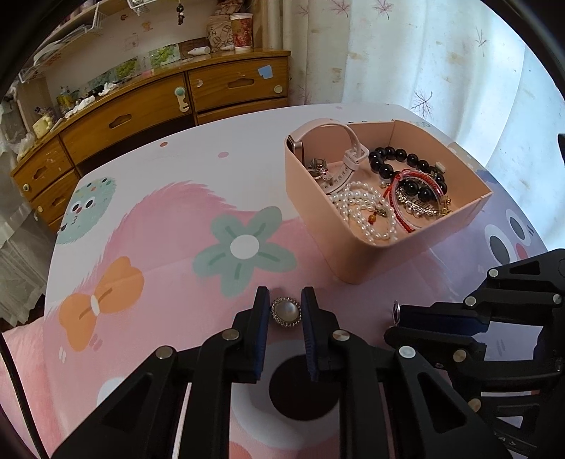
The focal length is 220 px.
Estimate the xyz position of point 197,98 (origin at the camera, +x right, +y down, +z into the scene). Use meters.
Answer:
(-0.265, -0.445, 0.545)

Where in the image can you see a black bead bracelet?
(400,157)

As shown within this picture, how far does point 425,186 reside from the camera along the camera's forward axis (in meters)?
0.164

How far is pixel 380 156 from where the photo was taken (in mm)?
203

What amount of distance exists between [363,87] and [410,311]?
0.489m

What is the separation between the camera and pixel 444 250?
15.1 centimetres

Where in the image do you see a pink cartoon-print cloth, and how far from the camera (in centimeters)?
(177, 247), 15.6 centimeters

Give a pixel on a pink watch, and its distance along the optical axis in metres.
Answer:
(330, 148), 0.195 metres

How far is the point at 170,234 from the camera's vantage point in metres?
0.163

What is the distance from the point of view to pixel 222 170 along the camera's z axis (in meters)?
0.210

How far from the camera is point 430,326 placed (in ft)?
0.305

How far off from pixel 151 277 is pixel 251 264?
0.253ft

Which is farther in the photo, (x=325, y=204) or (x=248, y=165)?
(x=248, y=165)

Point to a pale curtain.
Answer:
[441, 53]

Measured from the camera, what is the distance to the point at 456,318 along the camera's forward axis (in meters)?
0.080

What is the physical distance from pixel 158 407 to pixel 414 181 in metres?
0.226

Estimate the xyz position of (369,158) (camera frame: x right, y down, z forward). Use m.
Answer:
(0.095, -0.087, 0.209)

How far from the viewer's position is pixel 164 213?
0.177 meters

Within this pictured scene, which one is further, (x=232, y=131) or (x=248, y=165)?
(x=232, y=131)

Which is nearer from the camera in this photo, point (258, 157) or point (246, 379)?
point (246, 379)

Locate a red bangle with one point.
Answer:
(413, 208)

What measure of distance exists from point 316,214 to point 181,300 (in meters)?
0.106

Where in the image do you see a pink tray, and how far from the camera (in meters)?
(332, 226), 0.121 meters
